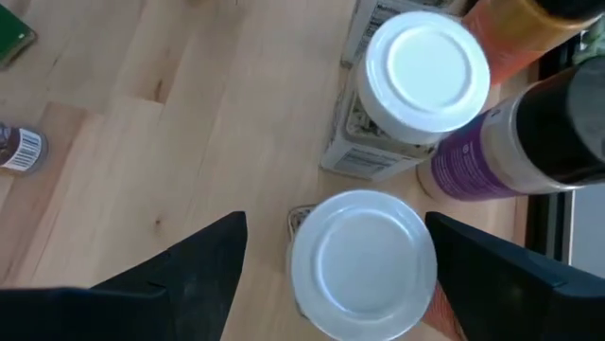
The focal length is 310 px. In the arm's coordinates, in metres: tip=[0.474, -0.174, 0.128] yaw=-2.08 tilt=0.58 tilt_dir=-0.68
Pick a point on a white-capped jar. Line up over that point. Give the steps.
White-capped jar: at (364, 260)
Where the gripper would land: (337, 223)
Error right in the picture: about 0.003 m
Error up in the picture: about -0.012 m
Picture right, in the arm's axes = (cos(yaw), sin(yaw)) = (cos(-2.08), sin(-2.08)) = (-0.487, -0.873)
Picture up, in the arm's axes = (-sin(yaw), cos(yaw)) = (0.873, -0.487)
Move = error right * picture right + error up * picture up = 0.003 * (-0.487, -0.873) + (-0.012) * (0.873, -0.487) = (-0.012, 0.003) m
Target = tip + move = (0.474, -0.174) + (-0.012, 0.003) = (0.462, -0.171) m
Length of the move = sqrt((-0.012)^2 + 0.003^2) = 0.012 m
Lined up to begin with (within 0.02 m)? 0.012 < 0.02, so yes
